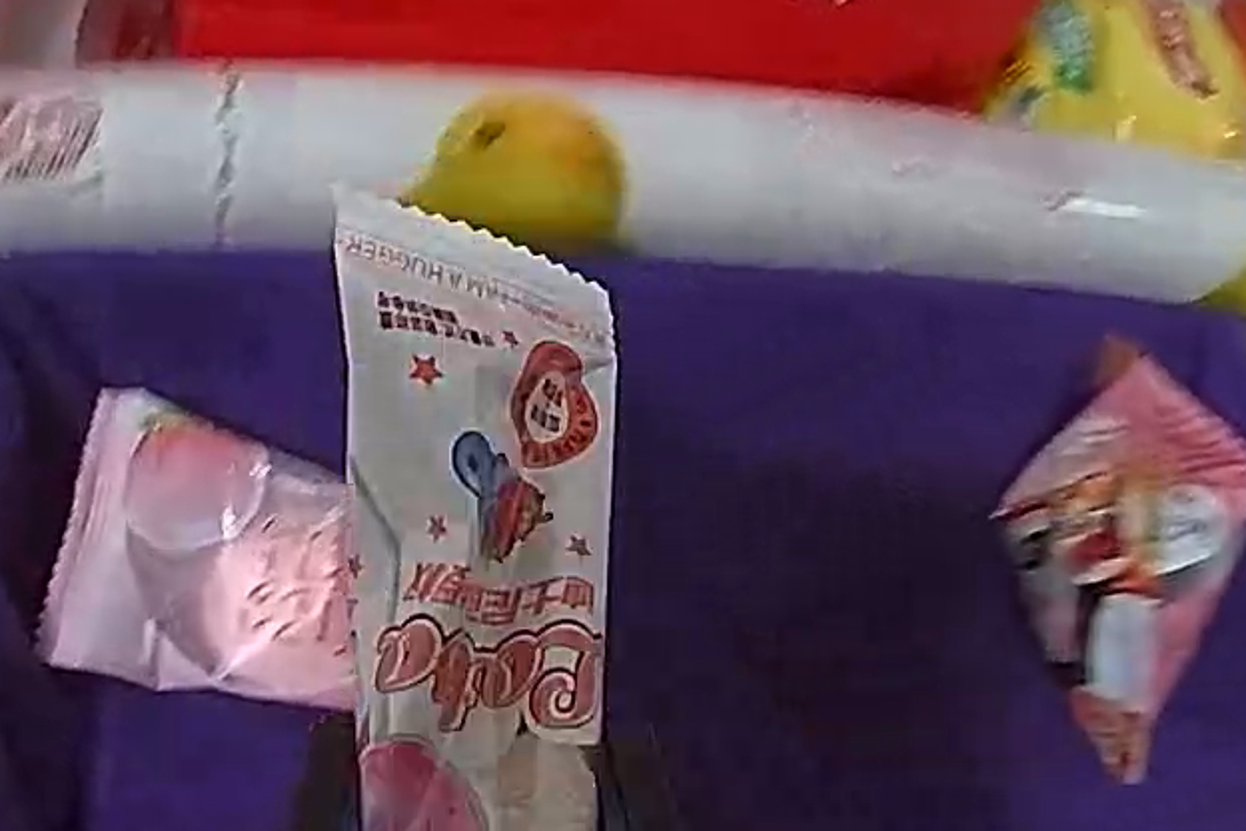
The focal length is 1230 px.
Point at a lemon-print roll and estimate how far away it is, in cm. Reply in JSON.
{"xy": [300, 182], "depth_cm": 22.6}
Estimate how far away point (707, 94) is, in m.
0.252
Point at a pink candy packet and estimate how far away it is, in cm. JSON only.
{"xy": [190, 572], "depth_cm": 20.9}
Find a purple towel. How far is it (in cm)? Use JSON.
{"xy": [859, 662], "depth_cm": 25.5}
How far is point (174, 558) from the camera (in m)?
0.208
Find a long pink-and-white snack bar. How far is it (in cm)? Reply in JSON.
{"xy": [484, 642], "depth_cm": 11.0}
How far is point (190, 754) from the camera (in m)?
0.209
